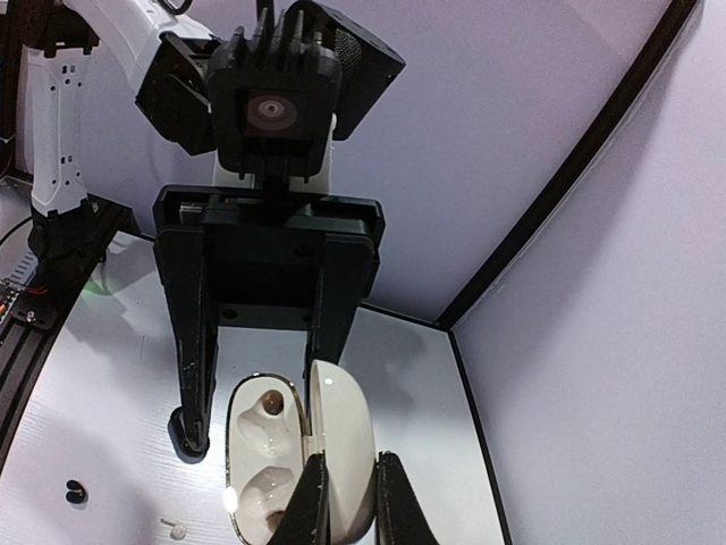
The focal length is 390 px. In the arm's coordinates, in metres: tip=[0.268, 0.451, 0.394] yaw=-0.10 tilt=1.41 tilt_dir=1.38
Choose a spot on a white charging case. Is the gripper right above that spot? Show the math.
White charging case: at (270, 436)
Where the gripper would land: (354, 470)
Error right in the image ≈ -0.021 m
Error up in the image ≈ 0.010 m
Image right, in the arm's axes = (cos(yaw), sin(yaw)) = (cos(-0.10), sin(-0.10)) = (0.995, -0.100)
Image up, in the arm's axes = (-sin(yaw), cos(yaw)) = (0.100, 0.995)
Move = error right · image right + error up · image up = -0.021 · (0.995, -0.100) + 0.010 · (0.100, 0.995) = (-0.020, 0.012) m
Target = tip + move = (0.268, 0.451) + (-0.020, 0.012) = (0.248, 0.463) m
Length of the move = √((-0.020)² + 0.012²) = 0.023 m
Lined up (within 0.02 m)? 0.023 ≥ 0.02, so no
